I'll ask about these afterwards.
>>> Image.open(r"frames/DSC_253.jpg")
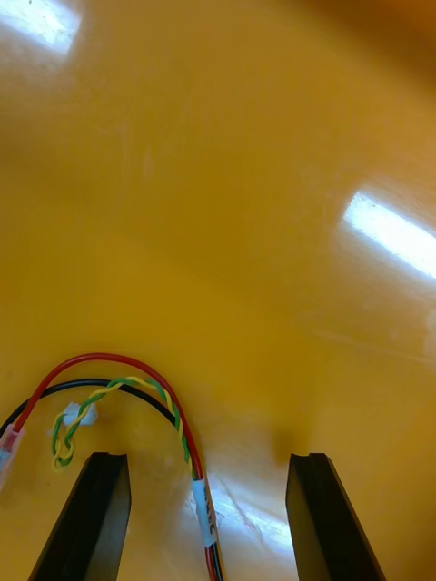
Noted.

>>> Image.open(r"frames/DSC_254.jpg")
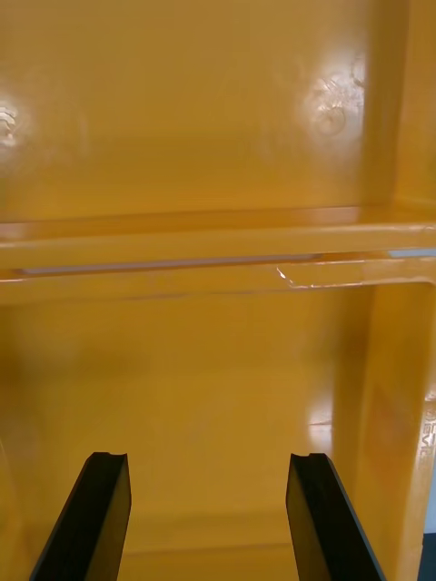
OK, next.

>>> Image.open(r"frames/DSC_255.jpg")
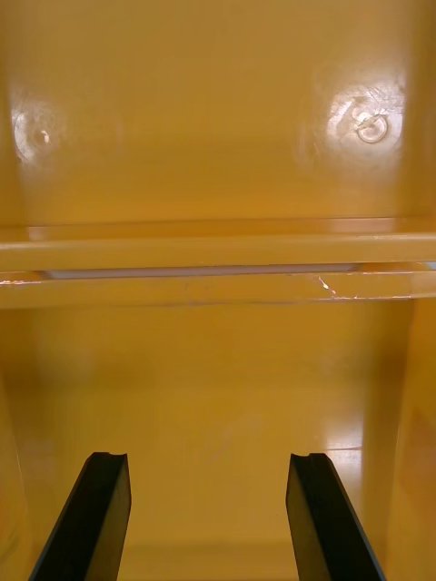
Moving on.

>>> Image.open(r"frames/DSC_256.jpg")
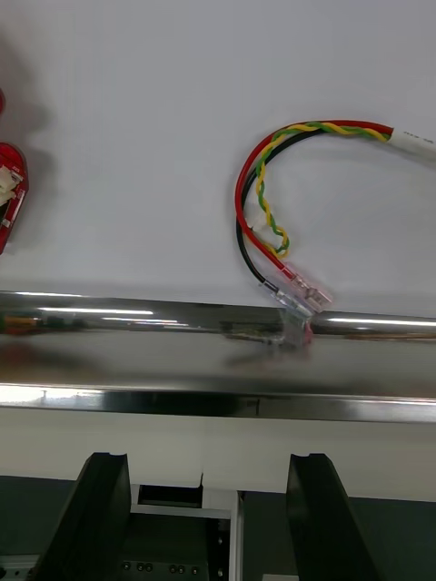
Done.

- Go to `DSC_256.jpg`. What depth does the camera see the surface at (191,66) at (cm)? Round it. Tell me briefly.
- Around 10cm.
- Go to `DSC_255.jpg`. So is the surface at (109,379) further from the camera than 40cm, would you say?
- No
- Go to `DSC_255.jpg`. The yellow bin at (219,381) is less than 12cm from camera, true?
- No
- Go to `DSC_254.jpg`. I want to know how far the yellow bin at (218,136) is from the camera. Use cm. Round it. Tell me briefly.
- Roughly 23cm.
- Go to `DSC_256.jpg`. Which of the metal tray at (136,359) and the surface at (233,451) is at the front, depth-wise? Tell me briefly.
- The metal tray at (136,359).
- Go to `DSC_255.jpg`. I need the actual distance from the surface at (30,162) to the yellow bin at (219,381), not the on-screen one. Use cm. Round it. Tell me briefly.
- About 20cm.
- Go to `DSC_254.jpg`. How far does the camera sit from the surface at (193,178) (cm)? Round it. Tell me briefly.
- About 24cm from the camera.
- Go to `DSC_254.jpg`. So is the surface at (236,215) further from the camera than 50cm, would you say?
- No
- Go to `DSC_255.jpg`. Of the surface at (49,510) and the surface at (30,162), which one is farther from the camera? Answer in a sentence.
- The surface at (49,510) is the more distant one.
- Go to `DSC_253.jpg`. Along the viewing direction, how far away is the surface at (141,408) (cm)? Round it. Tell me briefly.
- Somewhere near 11cm.
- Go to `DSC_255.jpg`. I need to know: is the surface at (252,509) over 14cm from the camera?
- Yes
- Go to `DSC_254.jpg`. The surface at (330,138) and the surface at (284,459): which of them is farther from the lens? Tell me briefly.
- Looks like the surface at (284,459).
